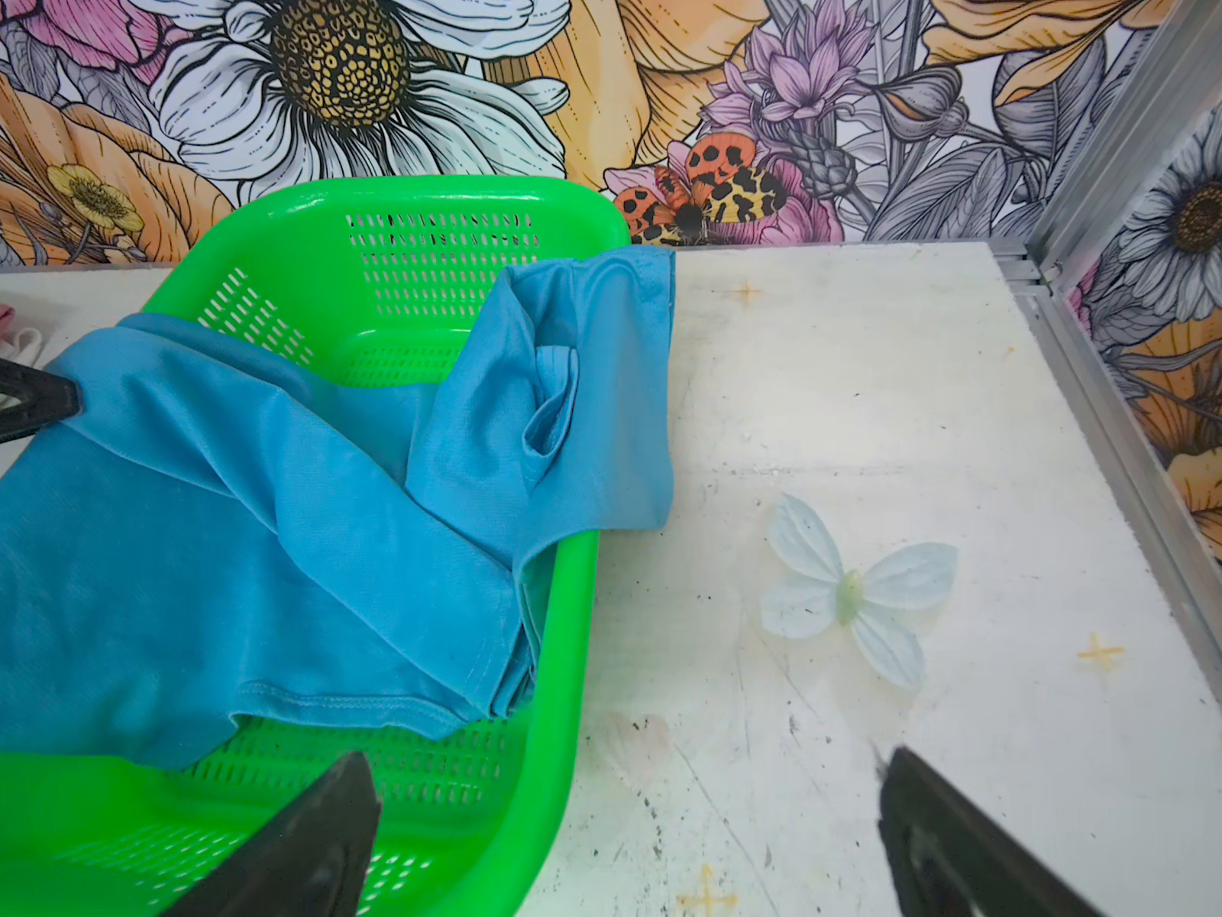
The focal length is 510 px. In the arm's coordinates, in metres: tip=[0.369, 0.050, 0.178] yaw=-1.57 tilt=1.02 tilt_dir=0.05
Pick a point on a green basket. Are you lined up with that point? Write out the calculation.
Green basket: at (347, 272)
Where the gripper would land if lowered vertically: (647, 804)
Gap right in the picture ≈ -0.207 m
Gap up in the picture ≈ 0.311 m
Picture right, in the arm's axes = (cos(yaw), sin(yaw)) = (cos(-1.57), sin(-1.57)) = (0.001, -1.000)
Picture up, in the arm's axes = (-sin(yaw), cos(yaw)) = (1.000, 0.001)
Move = gap right × picture right + gap up × picture up = -0.207 × (0.001, -1.000) + 0.311 × (1.000, 0.001) = (0.311, 0.207) m
New position = tip + move = (0.369, 0.050) + (0.311, 0.207) = (0.680, 0.257) m
Distance to move = √(0.311² + 0.207²) = 0.374 m
Lined up (within 0.02 m)? 0.374 ≥ 0.02, so no
